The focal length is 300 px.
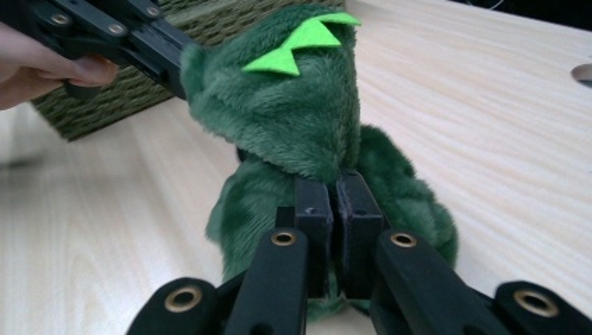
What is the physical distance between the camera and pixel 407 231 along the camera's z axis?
72mm

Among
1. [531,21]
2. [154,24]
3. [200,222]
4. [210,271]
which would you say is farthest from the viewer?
[531,21]

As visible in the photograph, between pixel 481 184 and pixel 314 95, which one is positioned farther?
pixel 481 184

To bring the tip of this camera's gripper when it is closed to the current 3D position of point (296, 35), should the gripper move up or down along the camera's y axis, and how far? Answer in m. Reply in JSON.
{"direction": "up", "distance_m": 0.047}

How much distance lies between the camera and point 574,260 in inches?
6.85

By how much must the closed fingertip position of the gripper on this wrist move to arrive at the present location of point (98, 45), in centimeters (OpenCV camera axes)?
(-10.9, -6.9, 4.1)

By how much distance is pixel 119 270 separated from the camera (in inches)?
8.23

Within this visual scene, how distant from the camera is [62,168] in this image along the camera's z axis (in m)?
0.29

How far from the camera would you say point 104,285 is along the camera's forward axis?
20.2 centimetres

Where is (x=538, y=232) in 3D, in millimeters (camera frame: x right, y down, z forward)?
(152, 41, 188)

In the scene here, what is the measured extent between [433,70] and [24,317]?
1.315 ft

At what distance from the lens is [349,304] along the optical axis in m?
0.17

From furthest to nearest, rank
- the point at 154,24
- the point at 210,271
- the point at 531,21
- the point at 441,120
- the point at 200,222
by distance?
the point at 531,21
the point at 441,120
the point at 200,222
the point at 210,271
the point at 154,24

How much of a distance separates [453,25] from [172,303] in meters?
0.45

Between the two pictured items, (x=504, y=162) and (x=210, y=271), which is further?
(x=504, y=162)

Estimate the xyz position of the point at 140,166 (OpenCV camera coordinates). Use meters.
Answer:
(-0.144, -0.001, 0.280)

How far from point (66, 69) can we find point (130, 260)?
12.9 centimetres

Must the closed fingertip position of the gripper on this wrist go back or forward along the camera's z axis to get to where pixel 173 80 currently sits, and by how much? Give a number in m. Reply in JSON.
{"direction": "forward", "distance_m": 0.045}

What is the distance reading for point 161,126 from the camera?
1.045 ft

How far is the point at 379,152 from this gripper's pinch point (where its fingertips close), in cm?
5.6

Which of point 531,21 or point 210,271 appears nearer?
point 210,271

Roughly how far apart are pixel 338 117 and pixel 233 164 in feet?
0.61

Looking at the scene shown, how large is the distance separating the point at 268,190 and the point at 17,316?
0.22m

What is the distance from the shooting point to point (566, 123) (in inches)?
9.72

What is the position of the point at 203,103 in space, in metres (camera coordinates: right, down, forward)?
(-0.027, -0.019, 0.089)

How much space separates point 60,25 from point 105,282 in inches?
6.24

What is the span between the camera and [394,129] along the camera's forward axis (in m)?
0.27
